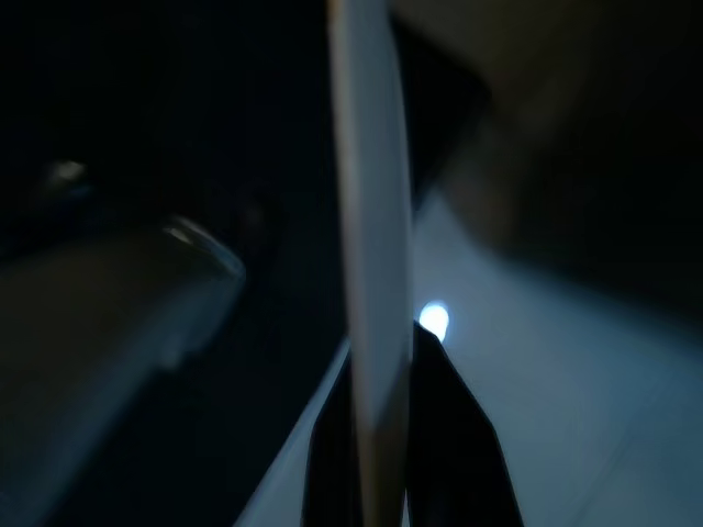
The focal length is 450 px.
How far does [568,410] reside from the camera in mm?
805

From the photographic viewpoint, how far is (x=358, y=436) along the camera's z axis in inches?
2.64

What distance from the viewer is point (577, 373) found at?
0.80 m

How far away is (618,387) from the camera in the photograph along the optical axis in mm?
810

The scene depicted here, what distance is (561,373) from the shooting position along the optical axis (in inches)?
31.46
